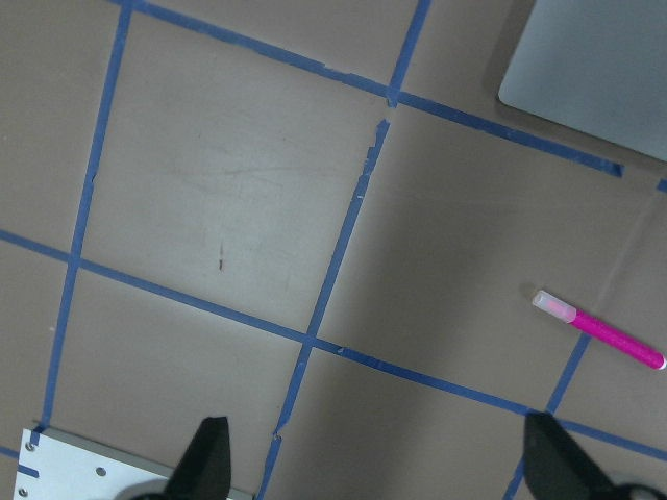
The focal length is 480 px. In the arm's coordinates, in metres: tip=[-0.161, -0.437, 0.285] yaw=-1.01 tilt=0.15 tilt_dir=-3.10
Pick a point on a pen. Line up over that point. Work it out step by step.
Pen: at (597, 329)
Going straight down, the gripper lands at: (372, 241)
Offset right in the picture: about 0.203 m
Offset up in the picture: about -0.079 m
Picture right, in the arm's axes = (cos(yaw), sin(yaw)) = (cos(-1.01), sin(-1.01)) = (0.532, -0.847)
Picture up, in the arm's axes = (-sin(yaw), cos(yaw)) = (0.847, 0.532)
Move = offset right * picture right + offset up * picture up = 0.203 * (0.532, -0.847) + (-0.079) * (0.847, 0.532) = (0.041, -0.214) m
New position = tip + move = (-0.161, -0.437) + (0.041, -0.214) = (-0.120, -0.651) m
Distance to move = sqrt(0.041^2 + (-0.214)^2) = 0.218 m
Lined up to begin with (within 0.02 m)? 0.218 >= 0.02, so no
